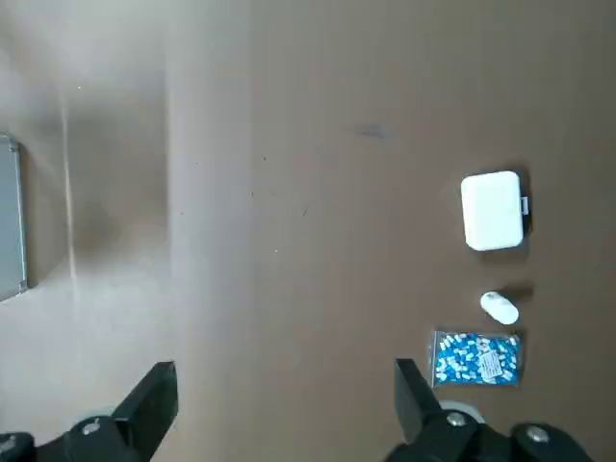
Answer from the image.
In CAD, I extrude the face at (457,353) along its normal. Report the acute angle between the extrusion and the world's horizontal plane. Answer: 86 degrees.
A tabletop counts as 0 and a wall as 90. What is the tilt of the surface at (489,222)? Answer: 2 degrees.
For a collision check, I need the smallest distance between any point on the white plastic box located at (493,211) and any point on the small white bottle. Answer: 3 inches.
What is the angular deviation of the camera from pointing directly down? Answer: 8 degrees.
